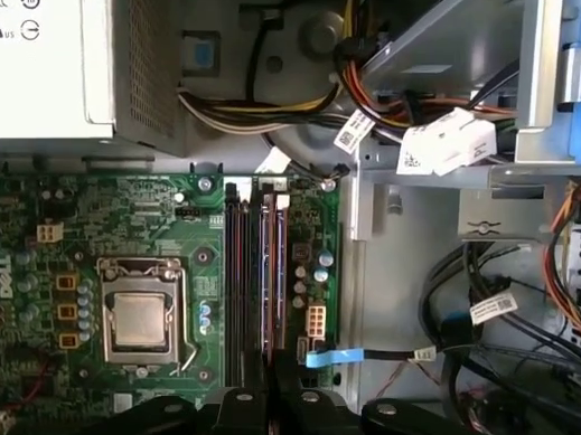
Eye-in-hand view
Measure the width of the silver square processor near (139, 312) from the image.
3.1 cm
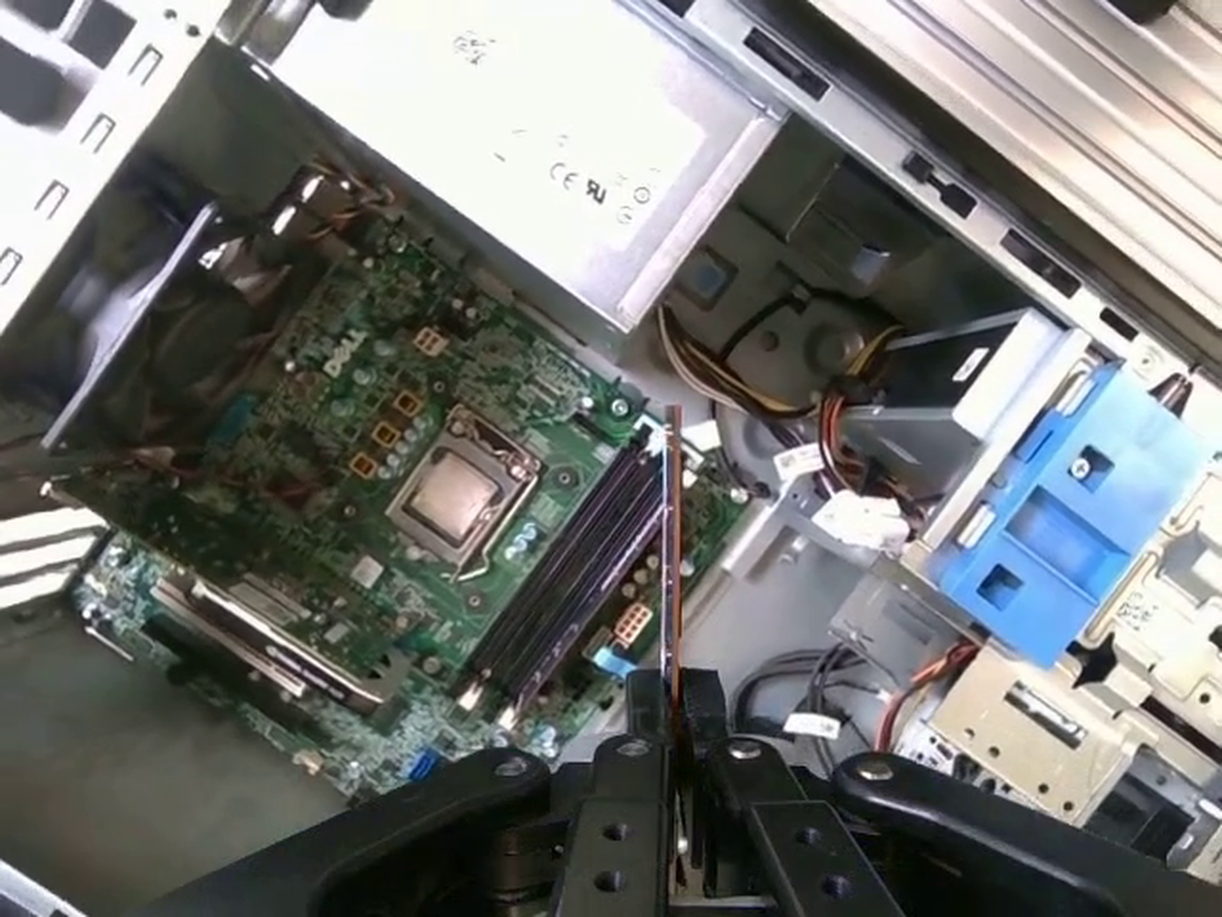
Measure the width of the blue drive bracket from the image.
4.5 cm
